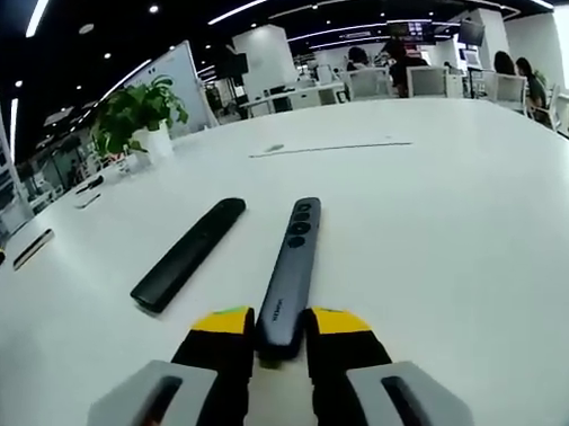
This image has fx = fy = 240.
Answer this for the image: the laser pointer located at [287, 275] closer to the camera than the remote located at [188, 251]?
Options: No | Yes
Answer: Yes
How far apart, point to point, are the remote located at [188, 251] and the white table located at [458, 242]?
Options: 21.2 cm | 39.7 cm
Answer: 21.2 cm
Q: distance between point [390, 269] and point [380, 30]?
Options: 2289.0 cm | 1282.4 cm | 718.4 cm | 402.5 cm
Answer: 718.4 cm
